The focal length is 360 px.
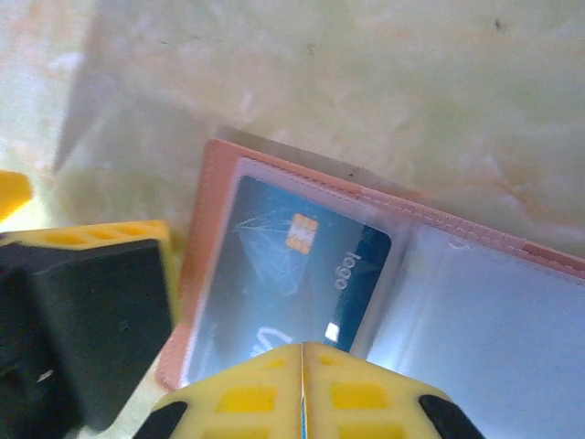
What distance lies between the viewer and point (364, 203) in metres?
0.109

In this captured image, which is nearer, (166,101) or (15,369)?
(15,369)

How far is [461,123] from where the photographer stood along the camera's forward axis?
0.316 feet

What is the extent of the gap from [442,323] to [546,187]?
4.5 centimetres

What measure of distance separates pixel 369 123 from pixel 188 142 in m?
0.073

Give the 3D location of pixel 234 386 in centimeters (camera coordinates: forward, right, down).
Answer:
(7.1, -1.2, 3.3)

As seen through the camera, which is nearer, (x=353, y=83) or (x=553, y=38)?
(x=553, y=38)

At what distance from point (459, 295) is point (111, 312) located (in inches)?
3.76

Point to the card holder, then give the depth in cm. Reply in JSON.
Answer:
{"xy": [208, 206], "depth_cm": 13.8}

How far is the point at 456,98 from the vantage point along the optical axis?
3.79 inches

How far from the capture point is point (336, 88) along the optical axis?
112 mm

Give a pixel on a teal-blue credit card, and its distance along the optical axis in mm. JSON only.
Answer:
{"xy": [292, 265], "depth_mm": 116}

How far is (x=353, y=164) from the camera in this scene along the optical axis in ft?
0.363

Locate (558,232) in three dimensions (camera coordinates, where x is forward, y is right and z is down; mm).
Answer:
(88, 66, 3)

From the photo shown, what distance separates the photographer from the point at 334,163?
0.114 metres

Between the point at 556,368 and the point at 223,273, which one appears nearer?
the point at 556,368

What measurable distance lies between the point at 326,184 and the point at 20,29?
0.653ft

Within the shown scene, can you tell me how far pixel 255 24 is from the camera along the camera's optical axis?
124 mm

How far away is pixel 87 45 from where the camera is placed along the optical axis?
167 millimetres
